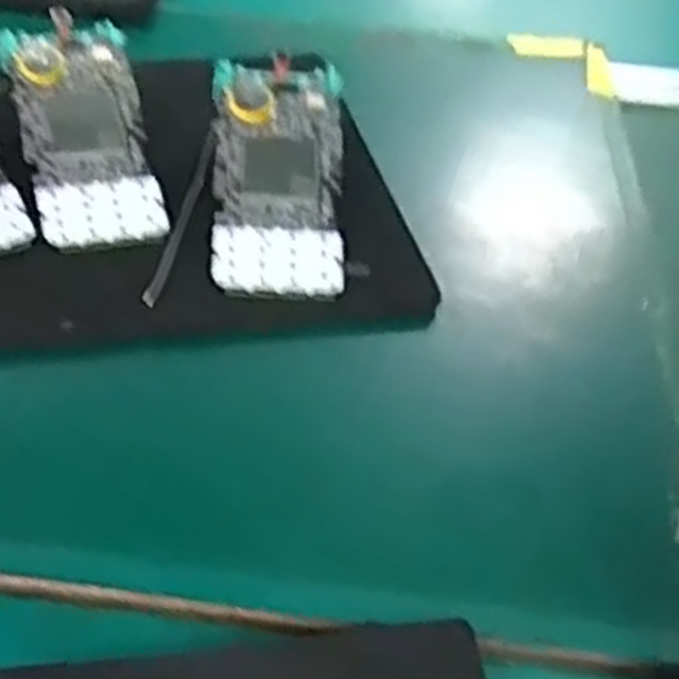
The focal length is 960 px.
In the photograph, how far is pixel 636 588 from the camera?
1.401 ft

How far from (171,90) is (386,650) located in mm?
410

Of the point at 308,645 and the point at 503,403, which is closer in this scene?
the point at 308,645

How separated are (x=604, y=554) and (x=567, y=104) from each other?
364mm

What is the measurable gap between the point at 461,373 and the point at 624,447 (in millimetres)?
85

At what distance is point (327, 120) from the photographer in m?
0.56

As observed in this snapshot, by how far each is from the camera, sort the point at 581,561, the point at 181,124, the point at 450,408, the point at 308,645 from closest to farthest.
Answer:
the point at 308,645
the point at 581,561
the point at 450,408
the point at 181,124

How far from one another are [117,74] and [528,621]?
1.230 ft

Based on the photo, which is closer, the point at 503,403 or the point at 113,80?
the point at 503,403

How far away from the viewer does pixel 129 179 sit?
0.53m

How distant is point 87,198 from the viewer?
522mm

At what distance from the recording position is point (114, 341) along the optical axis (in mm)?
472

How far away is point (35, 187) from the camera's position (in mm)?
518

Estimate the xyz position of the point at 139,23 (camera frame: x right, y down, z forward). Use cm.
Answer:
(-14.9, -23.0, 73.2)

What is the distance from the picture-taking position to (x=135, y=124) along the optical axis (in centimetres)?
55.3

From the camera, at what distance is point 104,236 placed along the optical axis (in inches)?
20.21

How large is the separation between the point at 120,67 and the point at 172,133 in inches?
2.18

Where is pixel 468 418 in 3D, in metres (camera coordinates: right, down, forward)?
(0.062, 0.040, 0.489)

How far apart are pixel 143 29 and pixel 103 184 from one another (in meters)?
0.25

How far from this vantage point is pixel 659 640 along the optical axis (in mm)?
411

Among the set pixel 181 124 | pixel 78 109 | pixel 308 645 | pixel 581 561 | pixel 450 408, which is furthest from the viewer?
pixel 181 124

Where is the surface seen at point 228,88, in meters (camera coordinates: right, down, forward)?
(-0.063, -0.137, 0.554)

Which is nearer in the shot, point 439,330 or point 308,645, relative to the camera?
point 308,645
